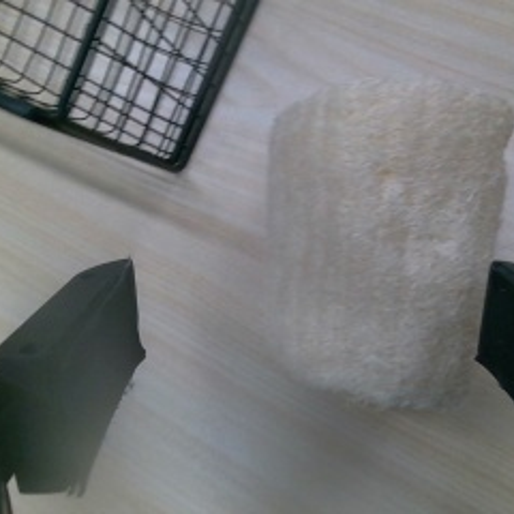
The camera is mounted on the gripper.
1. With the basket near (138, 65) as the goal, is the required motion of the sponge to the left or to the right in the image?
Left.
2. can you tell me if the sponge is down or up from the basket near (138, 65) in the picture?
Down.
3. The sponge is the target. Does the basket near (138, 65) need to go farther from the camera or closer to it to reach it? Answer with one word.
Closer.
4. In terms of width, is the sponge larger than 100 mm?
No.
